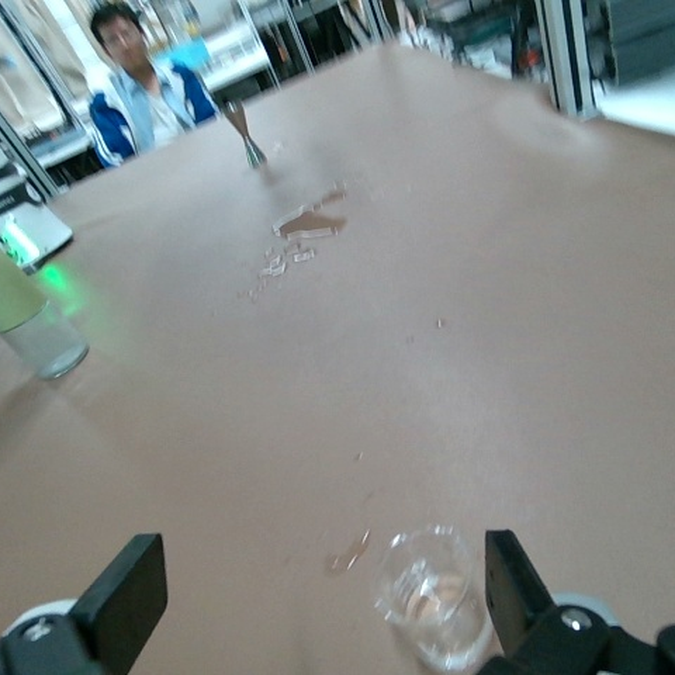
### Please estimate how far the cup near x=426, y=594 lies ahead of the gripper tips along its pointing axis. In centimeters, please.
13.7 centimeters

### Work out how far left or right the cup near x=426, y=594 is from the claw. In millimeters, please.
48 millimeters to the right

